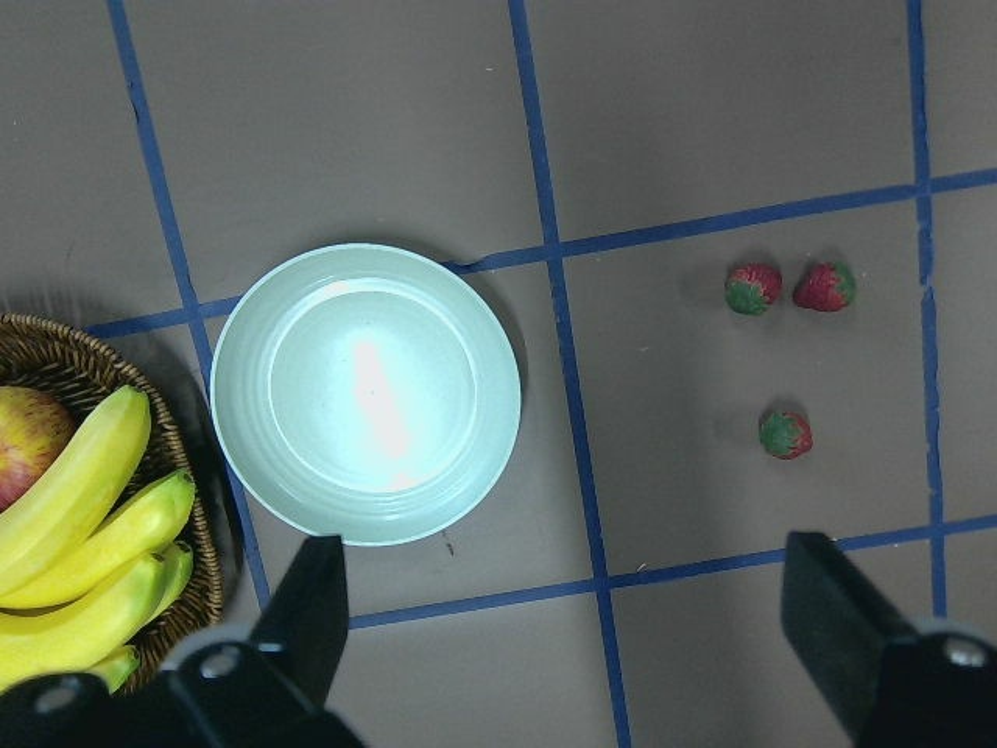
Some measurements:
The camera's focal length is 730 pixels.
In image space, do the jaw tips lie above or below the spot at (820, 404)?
In the 2D image, the jaw tips are below the spot at (820, 404).
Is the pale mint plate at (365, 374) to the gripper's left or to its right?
My answer: left.
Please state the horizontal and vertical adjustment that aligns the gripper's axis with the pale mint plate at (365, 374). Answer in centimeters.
Shift 11.4 cm left and 2.9 cm down.
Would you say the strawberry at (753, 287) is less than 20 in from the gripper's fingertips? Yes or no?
yes
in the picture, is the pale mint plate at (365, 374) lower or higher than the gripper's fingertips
In the picture, the pale mint plate at (365, 374) appears higher than the gripper's fingertips.
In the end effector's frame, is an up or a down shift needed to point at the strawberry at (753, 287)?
The gripper should go up.
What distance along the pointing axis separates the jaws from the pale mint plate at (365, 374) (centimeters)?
Something like 31.5 cm.
